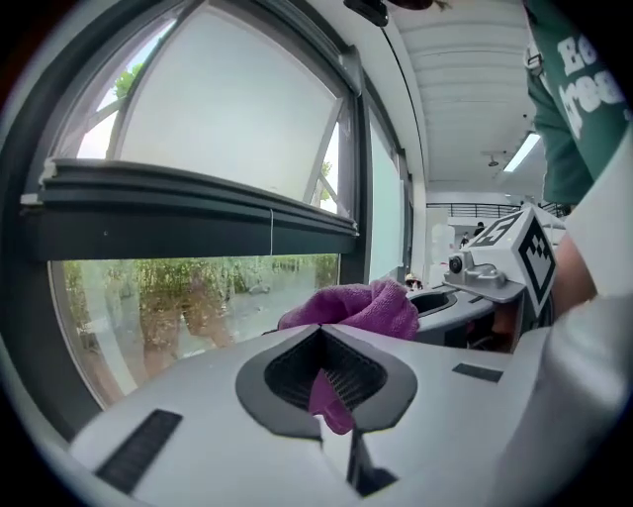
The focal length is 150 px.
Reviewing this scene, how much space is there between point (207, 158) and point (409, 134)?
2309 millimetres

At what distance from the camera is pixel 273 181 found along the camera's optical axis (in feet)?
1.786

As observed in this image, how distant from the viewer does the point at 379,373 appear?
5.3 cm

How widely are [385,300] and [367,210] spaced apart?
0.553 m

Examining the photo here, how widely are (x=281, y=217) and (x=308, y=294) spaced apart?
352 millimetres

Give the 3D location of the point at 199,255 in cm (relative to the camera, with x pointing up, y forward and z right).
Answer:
(-0.4, 19.8, -18.5)

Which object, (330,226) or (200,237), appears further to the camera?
(330,226)

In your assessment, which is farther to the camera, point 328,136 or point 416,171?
point 416,171

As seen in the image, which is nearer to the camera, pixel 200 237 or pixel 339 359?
pixel 339 359

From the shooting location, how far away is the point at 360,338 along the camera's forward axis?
0.085m

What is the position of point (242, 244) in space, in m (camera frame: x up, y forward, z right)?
(0.016, 0.251, -0.135)

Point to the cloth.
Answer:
[331, 396]

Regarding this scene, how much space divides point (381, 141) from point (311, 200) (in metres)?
1.192

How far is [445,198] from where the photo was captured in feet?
9.235

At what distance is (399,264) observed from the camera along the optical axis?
1875 millimetres

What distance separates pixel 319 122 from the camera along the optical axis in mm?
621

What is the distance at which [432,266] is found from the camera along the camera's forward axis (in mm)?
1474

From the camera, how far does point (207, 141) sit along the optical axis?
327 millimetres
